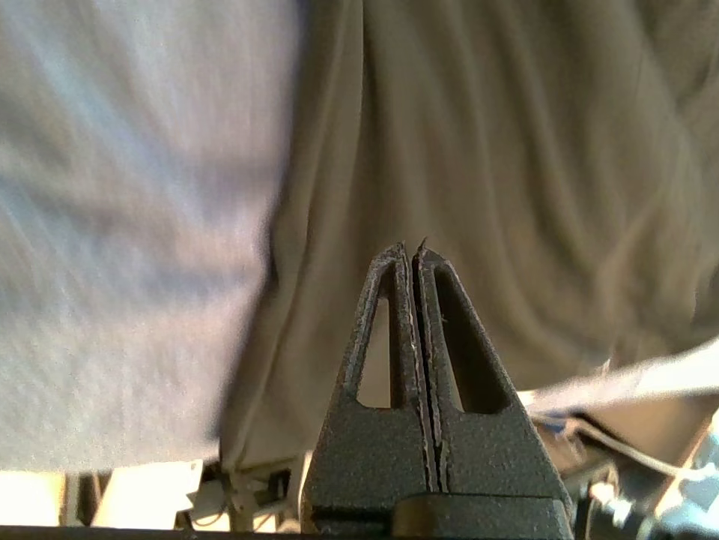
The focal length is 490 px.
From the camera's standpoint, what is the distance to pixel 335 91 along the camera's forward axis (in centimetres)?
17.6

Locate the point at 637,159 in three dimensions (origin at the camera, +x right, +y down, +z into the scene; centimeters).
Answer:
(15.9, -6.3, 27.4)

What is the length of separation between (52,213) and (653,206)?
323mm

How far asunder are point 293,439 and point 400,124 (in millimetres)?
158

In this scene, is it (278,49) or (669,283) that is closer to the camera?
(278,49)

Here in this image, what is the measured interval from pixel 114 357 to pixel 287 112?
116 mm

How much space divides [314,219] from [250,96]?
51 millimetres

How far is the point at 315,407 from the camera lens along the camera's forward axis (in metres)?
0.239

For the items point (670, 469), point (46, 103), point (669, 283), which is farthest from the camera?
point (670, 469)

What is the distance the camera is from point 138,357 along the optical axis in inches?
7.63

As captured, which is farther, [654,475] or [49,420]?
[654,475]

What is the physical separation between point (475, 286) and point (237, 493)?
0.672 metres

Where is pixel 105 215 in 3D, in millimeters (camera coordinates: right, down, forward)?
(-86, -18, 166)

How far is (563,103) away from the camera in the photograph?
24.3 cm

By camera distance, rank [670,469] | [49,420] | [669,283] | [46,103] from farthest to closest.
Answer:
1. [670,469]
2. [669,283]
3. [49,420]
4. [46,103]

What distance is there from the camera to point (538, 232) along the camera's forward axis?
0.269 metres

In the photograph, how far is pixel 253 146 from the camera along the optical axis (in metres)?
0.173

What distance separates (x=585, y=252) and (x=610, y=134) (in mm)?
69

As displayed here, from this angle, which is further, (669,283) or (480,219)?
(669,283)

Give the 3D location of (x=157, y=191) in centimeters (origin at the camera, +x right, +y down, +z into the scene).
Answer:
(-6.9, -2.7, 16.8)

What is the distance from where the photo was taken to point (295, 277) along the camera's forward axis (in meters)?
0.199

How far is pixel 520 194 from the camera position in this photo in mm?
251

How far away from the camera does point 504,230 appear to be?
0.252 meters
